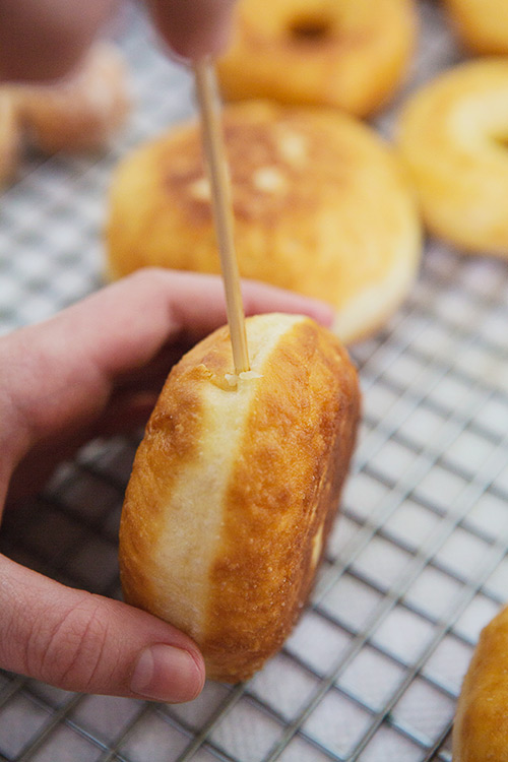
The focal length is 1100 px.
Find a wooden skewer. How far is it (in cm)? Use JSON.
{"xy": [221, 205], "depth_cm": 22.6}
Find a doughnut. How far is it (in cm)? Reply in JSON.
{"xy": [239, 488], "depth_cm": 22.9}
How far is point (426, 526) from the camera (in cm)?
32.8
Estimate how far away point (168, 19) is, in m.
0.299
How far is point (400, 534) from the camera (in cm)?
32.6
